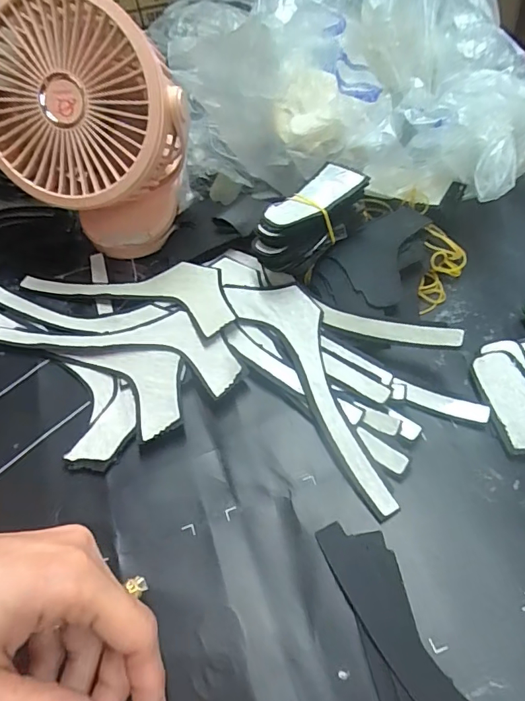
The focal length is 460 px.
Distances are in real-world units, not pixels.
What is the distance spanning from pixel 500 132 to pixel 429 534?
26.4 cm

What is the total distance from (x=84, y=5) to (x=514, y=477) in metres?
0.39

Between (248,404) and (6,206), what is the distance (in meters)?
0.27

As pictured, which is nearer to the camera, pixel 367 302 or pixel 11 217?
pixel 367 302

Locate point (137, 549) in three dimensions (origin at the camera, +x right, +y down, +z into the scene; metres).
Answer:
(-0.066, 0.106, 0.248)

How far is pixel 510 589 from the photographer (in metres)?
0.21

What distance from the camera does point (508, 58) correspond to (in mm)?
308

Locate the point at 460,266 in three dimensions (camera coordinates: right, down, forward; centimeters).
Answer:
(14.6, -6.1, 33.2)

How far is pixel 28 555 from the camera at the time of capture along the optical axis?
0.18 m

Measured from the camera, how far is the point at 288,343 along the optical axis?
0.30 metres

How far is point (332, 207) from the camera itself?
0.31 m

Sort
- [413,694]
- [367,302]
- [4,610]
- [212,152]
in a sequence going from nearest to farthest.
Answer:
[4,610] → [413,694] → [367,302] → [212,152]

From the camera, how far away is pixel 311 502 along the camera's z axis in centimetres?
25.2

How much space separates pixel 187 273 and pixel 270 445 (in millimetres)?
149

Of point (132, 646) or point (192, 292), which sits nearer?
point (132, 646)

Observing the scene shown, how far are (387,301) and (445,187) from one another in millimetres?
113

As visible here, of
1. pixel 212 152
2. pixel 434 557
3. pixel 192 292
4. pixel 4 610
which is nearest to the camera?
pixel 4 610

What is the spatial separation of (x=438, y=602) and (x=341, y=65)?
0.33 m

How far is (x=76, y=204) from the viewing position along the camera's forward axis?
326 mm

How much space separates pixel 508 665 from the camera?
19.3cm

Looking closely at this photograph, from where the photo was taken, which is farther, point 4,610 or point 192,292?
point 192,292

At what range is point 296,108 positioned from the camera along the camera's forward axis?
0.35m

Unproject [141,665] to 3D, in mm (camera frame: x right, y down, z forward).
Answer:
(-48, 127, 186)
